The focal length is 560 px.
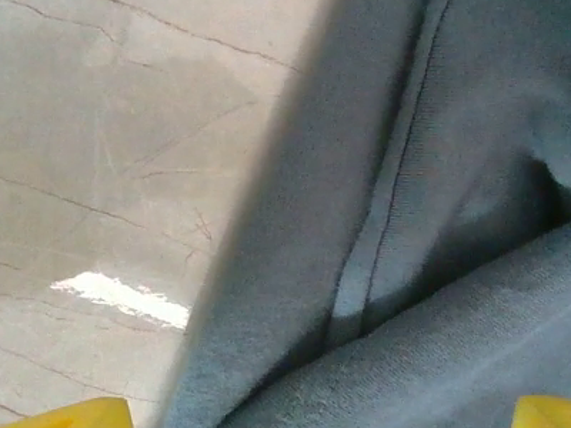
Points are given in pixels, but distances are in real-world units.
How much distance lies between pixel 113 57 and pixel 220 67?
0.065 ft

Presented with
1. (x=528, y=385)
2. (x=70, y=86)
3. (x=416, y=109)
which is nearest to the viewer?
(x=70, y=86)

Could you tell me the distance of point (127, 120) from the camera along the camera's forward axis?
0.11m

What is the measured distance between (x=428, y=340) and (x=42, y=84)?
9.8 cm

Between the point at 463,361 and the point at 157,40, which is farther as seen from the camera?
the point at 463,361

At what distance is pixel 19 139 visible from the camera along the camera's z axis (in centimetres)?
10.1

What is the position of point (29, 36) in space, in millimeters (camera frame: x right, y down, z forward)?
(-42, -30, 95)

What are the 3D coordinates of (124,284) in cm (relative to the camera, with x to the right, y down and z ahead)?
(-3.3, 1.5, 11.9)

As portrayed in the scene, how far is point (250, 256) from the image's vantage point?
12.6cm

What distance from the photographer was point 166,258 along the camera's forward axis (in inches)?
4.74

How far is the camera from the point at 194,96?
0.358ft

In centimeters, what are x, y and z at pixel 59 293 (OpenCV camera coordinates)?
(-4.5, 1.6, 11.5)

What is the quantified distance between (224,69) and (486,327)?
85mm

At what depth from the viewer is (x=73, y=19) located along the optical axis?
0.10 metres

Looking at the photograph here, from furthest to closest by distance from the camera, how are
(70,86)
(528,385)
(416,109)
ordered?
(528,385) → (416,109) → (70,86)

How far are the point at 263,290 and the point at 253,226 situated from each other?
0.02 m

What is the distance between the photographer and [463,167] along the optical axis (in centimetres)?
12.9

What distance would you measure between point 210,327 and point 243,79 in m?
0.06

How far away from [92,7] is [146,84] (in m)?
0.02

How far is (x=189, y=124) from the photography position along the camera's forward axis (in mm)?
111

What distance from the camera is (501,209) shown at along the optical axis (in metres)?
0.14

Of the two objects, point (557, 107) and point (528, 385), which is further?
point (528, 385)

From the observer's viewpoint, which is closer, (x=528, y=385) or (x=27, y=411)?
(x=27, y=411)
